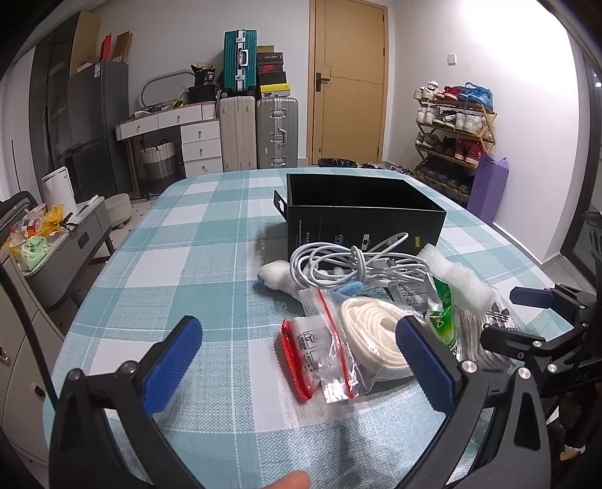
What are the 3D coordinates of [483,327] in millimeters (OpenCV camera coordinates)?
(157, 66, 143)

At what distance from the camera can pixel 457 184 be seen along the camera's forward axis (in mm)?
1307

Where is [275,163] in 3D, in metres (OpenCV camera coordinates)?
(-0.211, -0.746, 1.874)

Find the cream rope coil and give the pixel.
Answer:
(372, 334)

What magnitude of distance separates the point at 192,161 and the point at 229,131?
411mm

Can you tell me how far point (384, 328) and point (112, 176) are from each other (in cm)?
236.5

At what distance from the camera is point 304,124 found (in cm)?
218.3

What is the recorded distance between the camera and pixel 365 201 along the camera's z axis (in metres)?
0.32

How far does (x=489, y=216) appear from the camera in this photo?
45.42 inches

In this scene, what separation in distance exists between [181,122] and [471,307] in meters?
2.08

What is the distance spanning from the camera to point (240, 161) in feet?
6.00

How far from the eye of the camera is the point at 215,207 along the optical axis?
0.39 metres

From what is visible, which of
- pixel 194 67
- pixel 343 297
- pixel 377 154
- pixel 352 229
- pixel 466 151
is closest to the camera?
pixel 343 297

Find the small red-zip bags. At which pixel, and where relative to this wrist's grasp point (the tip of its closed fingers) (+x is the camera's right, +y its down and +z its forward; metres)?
(320, 354), offset (0.013, 0.032, 0.008)

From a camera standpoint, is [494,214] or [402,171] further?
[402,171]

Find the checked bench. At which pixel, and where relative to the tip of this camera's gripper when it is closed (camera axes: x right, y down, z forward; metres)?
(169, 271), offset (-0.150, -0.010, 0.106)

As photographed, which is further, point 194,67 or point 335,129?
point 335,129

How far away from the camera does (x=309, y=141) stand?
2.30m

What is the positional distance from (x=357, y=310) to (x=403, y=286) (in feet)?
0.20

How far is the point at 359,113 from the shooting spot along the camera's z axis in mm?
2207

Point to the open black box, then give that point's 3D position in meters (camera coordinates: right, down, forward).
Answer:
[361, 214], at (0.055, -0.032, 0.201)
